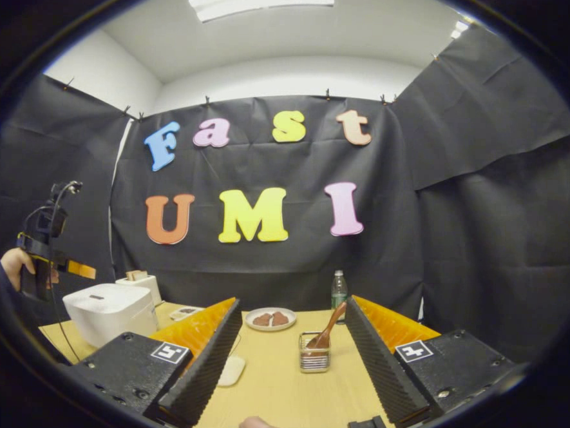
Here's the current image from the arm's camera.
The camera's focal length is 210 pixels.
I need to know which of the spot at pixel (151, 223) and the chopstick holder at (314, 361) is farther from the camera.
the spot at pixel (151, 223)
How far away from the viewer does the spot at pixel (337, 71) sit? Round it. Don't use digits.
fifty-four inches
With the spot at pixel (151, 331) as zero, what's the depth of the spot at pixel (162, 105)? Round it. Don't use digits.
thirty-nine inches
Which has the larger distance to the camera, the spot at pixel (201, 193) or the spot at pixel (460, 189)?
the spot at pixel (201, 193)
